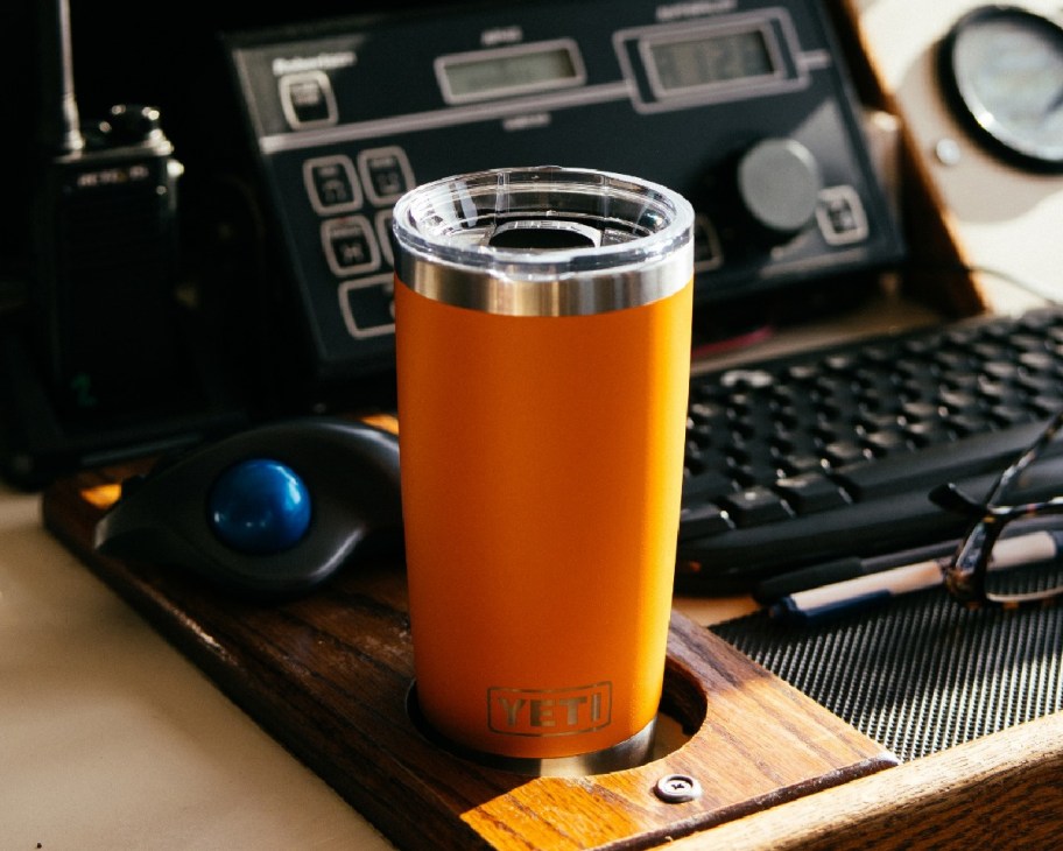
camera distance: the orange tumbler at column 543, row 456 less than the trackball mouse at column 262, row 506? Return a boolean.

true

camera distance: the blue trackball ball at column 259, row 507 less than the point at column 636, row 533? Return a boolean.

false

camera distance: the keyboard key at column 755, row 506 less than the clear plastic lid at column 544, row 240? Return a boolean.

false

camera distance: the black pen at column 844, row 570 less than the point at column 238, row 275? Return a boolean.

true

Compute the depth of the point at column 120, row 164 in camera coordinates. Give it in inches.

31 inches

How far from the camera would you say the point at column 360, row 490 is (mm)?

727 millimetres

